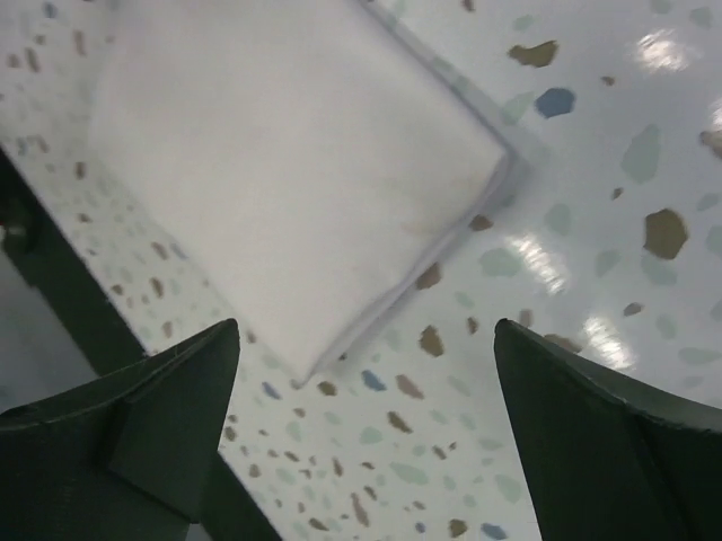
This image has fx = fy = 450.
**Operator question: is the white cloth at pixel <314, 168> on the right of the gripper? (yes/no)**
no

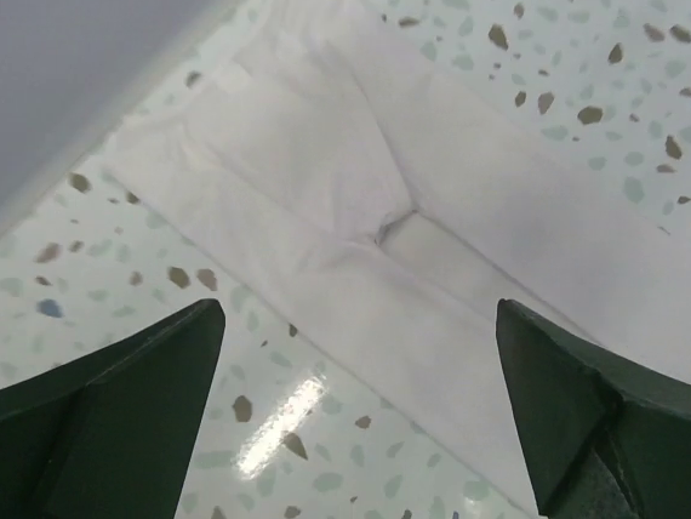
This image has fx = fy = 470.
**Operator question: is the white cloth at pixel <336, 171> on the right of the gripper? (yes/no)**
no

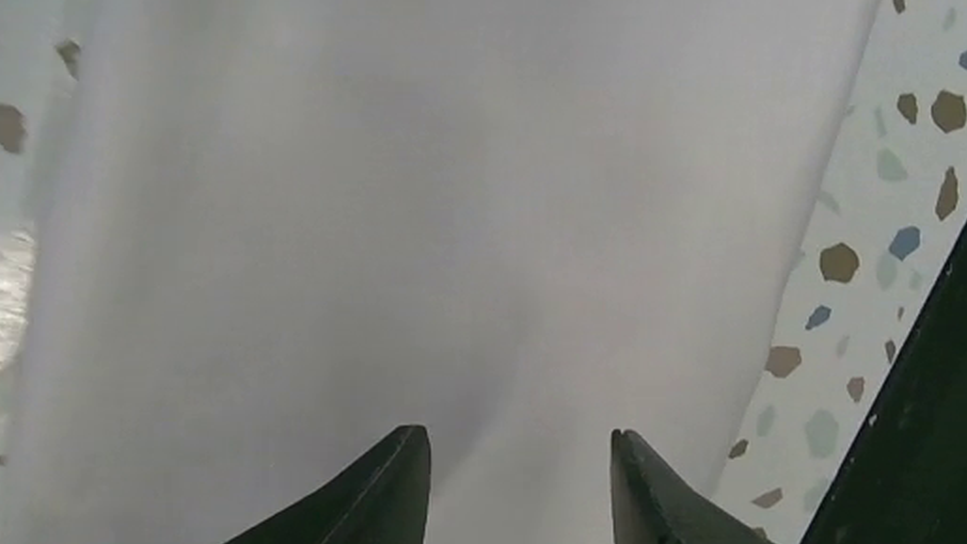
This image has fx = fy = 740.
**Operator question: is the white cloth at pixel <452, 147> on the right of the gripper? (yes/no)**
no

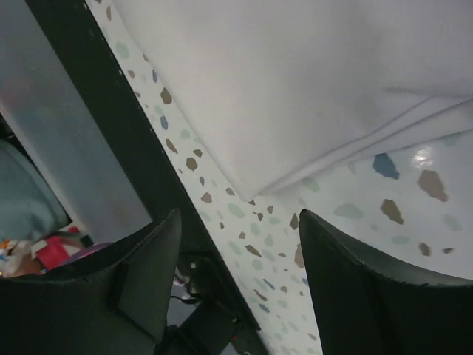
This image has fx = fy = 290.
**Operator question: is the white cloth at pixel <291, 89> on the right of the gripper? (yes/no)**
yes

